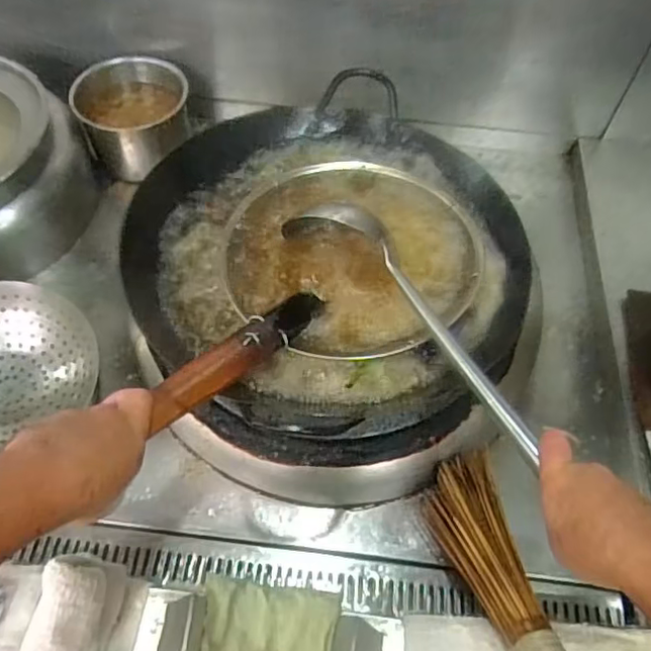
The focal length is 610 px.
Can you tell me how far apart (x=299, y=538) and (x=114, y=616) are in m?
0.22

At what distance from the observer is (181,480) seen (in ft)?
2.43

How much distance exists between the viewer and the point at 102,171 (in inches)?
38.50

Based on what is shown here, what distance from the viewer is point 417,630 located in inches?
23.44

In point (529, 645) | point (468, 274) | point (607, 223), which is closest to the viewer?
point (529, 645)

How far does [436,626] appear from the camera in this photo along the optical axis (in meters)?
0.60

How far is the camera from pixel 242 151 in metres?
0.79

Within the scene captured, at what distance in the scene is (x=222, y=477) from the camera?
74.4cm

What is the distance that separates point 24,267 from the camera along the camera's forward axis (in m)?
0.90

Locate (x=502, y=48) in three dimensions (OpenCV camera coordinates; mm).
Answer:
(276, -432, 950)

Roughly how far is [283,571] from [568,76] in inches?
33.64

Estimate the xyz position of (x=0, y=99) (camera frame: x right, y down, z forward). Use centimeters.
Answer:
(-48.3, -33.5, 90.6)

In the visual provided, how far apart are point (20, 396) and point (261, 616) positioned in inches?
15.95

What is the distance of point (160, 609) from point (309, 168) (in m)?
0.53

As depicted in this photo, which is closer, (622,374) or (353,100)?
(622,374)

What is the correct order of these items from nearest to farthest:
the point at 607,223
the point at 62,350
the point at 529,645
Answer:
the point at 529,645 → the point at 62,350 → the point at 607,223

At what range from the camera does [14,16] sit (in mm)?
1042

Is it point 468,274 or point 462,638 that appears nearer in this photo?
point 462,638

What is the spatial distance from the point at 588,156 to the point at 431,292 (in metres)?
0.56

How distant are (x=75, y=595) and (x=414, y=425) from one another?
370 mm

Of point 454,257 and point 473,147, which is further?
point 473,147

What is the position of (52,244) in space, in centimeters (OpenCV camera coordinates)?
(-41.0, -12.2, 91.5)

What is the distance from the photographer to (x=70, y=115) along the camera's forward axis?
90.6cm
